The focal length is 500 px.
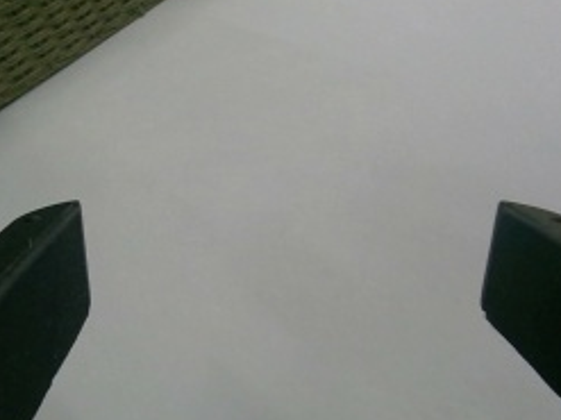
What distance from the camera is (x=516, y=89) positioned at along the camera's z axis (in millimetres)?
312

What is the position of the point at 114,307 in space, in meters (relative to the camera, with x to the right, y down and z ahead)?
(-0.092, 0.054, 0.266)

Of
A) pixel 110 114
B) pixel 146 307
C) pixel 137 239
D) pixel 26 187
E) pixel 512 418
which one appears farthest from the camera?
pixel 110 114

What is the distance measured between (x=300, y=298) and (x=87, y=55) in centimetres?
31.1

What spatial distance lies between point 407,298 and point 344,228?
0.170 feet

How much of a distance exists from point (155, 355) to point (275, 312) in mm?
65

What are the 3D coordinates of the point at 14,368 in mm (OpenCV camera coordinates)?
(-38, 23, 68)

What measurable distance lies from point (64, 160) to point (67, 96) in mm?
77

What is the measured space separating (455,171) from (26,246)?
0.251m

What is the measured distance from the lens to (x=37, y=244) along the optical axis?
77mm

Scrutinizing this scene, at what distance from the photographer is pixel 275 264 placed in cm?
26.7

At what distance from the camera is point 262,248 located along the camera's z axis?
274 mm

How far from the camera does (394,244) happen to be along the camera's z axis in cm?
26.2

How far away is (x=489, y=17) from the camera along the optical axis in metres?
0.360

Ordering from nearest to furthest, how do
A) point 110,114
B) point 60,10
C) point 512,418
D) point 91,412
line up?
point 512,418, point 91,412, point 110,114, point 60,10

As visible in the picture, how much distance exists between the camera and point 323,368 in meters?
0.229

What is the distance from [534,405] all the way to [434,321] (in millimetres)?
50

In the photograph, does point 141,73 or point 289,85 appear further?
point 141,73

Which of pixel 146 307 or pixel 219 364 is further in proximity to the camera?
pixel 146 307

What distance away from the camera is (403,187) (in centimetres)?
28.3

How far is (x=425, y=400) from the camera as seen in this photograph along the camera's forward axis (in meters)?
0.214

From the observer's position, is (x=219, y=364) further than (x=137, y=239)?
No

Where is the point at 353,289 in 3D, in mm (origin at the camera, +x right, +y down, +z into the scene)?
(36, 40, 250)
